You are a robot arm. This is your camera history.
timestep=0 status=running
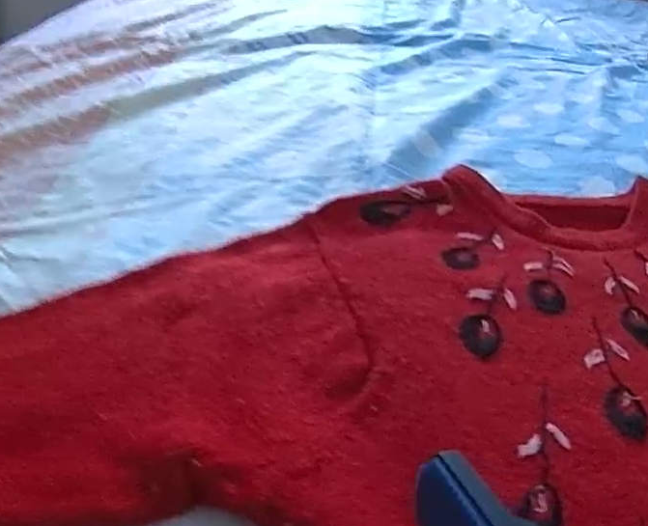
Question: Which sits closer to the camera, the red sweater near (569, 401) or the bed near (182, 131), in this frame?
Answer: red sweater

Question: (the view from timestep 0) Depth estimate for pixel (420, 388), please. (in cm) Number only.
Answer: 23.2

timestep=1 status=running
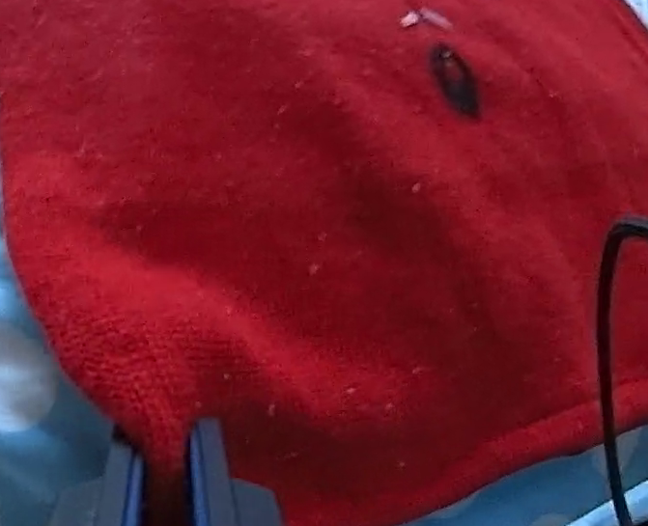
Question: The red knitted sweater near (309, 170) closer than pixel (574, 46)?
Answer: Yes

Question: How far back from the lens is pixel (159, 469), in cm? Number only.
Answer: 11.2

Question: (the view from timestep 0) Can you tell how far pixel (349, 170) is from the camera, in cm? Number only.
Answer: 40.3

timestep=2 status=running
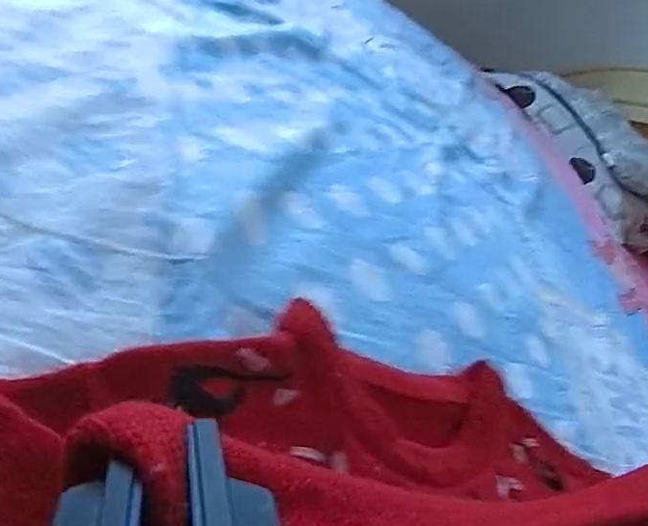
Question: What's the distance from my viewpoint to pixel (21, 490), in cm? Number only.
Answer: 12.3

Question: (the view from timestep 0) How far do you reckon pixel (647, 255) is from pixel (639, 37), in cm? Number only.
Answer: 73.2

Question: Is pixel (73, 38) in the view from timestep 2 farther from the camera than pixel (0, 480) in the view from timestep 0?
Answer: Yes

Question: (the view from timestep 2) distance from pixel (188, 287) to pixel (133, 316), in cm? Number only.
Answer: 3.2

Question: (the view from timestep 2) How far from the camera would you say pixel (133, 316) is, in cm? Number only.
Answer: 21.3

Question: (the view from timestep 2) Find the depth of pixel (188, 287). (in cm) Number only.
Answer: 23.9

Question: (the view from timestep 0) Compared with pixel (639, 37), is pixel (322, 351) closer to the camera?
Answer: Yes

